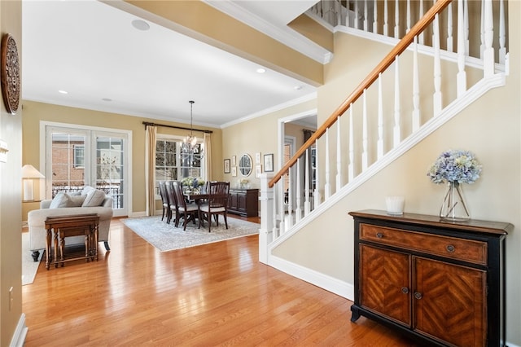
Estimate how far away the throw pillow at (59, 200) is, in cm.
352.0
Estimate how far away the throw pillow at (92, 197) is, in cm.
359.4
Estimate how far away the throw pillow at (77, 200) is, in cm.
366.8
